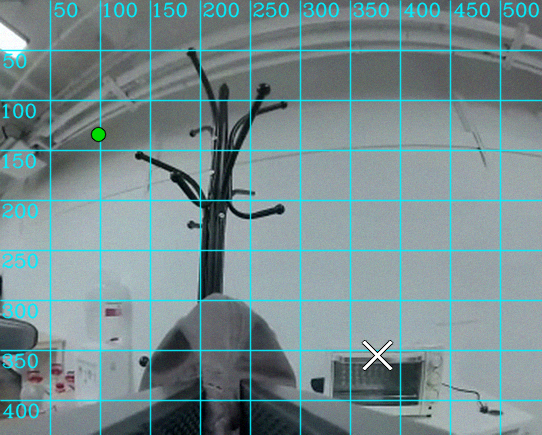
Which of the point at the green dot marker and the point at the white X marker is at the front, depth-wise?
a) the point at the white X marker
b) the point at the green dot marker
a
